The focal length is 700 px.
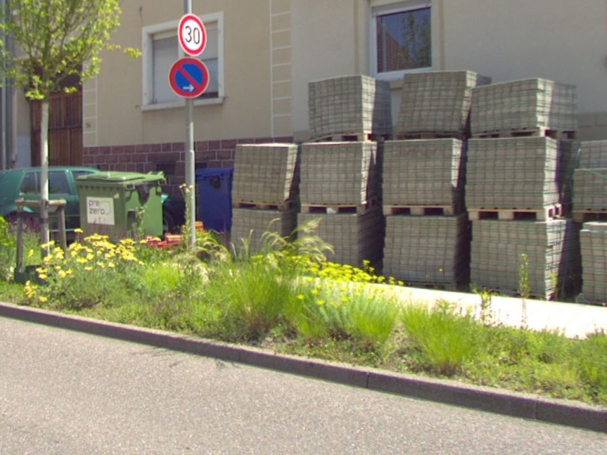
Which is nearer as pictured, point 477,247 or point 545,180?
point 545,180

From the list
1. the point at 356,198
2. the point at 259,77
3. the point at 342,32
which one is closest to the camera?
the point at 356,198

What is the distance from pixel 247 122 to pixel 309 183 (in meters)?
4.59

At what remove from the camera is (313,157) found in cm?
1057

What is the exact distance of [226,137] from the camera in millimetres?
13717

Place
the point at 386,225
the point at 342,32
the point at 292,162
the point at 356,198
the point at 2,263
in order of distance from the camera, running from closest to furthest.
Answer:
the point at 2,263, the point at 356,198, the point at 292,162, the point at 386,225, the point at 342,32

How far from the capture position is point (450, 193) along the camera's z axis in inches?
340

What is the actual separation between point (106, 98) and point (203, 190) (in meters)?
3.46

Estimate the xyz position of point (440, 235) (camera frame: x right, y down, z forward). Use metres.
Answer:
(1.52, 0.07, 8.67)

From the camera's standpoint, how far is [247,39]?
525 inches

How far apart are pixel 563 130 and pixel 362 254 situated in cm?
274

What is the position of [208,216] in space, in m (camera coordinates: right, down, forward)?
(-1.59, -0.17, 11.76)

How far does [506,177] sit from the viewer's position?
8310 millimetres

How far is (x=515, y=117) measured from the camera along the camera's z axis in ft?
29.1

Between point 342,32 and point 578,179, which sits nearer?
point 578,179

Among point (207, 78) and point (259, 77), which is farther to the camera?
point (259, 77)

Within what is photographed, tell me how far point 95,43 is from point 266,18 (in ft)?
19.3

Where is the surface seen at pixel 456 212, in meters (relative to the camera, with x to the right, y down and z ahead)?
(1.88, -0.21, 9.52)

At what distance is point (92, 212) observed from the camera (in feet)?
35.1

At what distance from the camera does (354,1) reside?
482 inches

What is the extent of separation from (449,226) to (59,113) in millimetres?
11538

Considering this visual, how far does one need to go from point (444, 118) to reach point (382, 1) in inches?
148

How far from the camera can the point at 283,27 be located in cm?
1292
